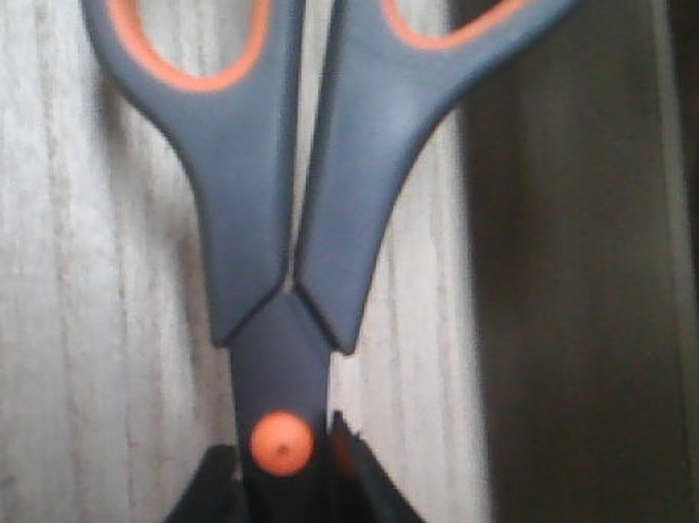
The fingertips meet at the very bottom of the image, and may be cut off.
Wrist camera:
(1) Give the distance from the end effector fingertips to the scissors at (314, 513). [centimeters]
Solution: 0.8
